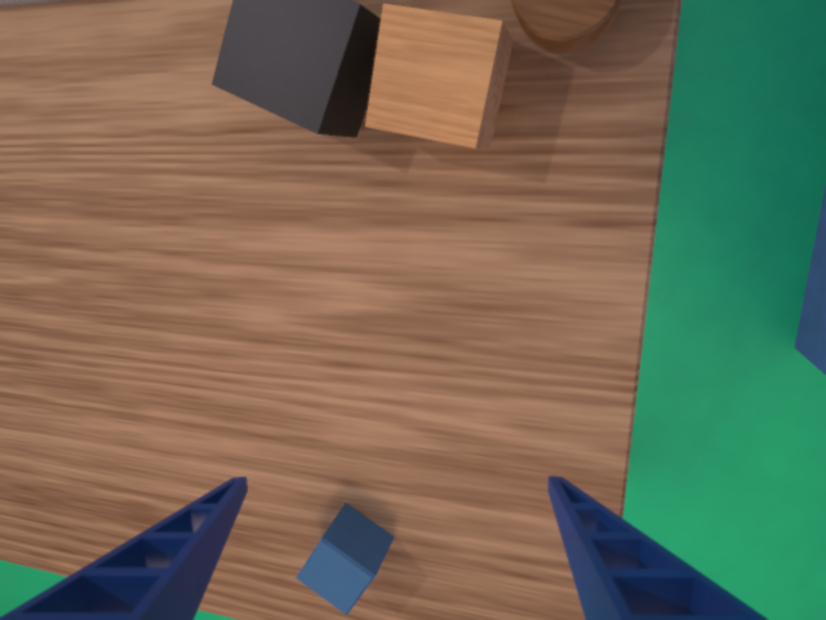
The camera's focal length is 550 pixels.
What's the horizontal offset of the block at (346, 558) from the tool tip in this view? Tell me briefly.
Maybe 1.3 in to the left.
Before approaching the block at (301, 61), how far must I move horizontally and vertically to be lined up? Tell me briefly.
1.7 in to the left and 5.3 in up, roughly.
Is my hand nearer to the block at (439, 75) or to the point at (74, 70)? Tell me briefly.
It's the block at (439, 75).
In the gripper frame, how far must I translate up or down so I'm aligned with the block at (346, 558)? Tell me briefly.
Go 4.5 in down.
